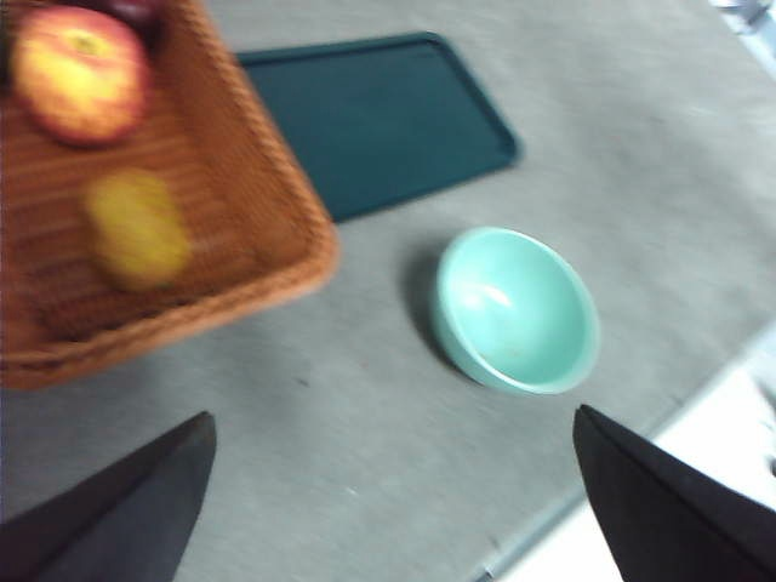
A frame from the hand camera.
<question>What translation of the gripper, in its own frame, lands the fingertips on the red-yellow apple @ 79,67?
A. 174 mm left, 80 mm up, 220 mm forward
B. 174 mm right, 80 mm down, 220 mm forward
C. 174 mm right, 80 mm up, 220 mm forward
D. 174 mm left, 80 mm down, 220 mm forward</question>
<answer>A</answer>
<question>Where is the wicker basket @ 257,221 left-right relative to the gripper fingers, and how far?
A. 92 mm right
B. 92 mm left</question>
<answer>B</answer>
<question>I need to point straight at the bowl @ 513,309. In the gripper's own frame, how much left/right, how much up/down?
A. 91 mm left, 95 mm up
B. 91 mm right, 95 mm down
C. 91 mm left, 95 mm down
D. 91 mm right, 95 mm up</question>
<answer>B</answer>
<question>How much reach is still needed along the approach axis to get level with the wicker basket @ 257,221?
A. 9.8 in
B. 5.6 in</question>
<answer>A</answer>
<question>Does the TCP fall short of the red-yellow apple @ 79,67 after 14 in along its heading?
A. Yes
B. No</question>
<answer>B</answer>
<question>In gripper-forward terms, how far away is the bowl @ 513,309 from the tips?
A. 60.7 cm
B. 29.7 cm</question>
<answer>B</answer>
